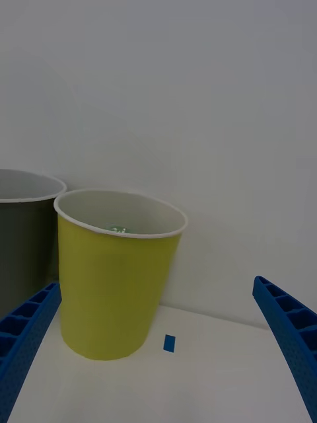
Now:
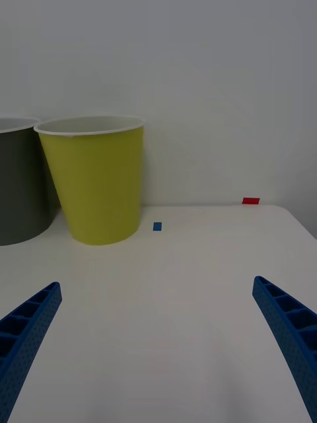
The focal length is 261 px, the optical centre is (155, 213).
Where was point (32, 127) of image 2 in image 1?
[52, 199]
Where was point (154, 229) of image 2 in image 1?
[166, 347]
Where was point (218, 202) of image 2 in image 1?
[246, 321]
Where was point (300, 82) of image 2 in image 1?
out of view
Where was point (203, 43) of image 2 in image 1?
[269, 150]
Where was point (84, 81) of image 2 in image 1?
[127, 157]
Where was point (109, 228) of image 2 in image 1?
[112, 342]
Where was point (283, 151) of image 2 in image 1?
out of view
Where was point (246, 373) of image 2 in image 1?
out of view
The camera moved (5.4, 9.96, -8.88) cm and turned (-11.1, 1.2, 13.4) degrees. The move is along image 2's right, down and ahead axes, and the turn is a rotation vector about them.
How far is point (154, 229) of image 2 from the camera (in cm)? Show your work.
Match in image 1: (166, 347)
Lens distortion: small
Corrected for the turn = (166, 347) rotated by (11.1, -1.2, -13.4) degrees = (183, 284)
Shift in y = 284 - 229 = 55 px
Pixels from centre = 284 - 213 = 71 px
Depth = (focal length * move down - pixels from centre * move ahead) / shift = (261 * 9.96 - 71 * (-8.88)) / 55 = (2599.56 - (-630.48)) / 55 = 3230.04 / 55 = 58.7 cm
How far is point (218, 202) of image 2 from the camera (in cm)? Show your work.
Match in image 1: (246, 321)
Lens distortion: small
Corrected for the turn = (246, 321) rotated by (11.1, -1.2, -13.4) degrees = (251, 244)
Shift in y = 244 - 202 = 42 px
Pixels from centre = 244 - 213 = 31 px
Depth = (focal length * move down - pixels from centre * move ahead) / shift = (261 * 9.96 - 31 * (-8.88)) / 42 = (2599.56 - (-275.28)) / 42 = 2874.84 / 42 = 68.4 cm
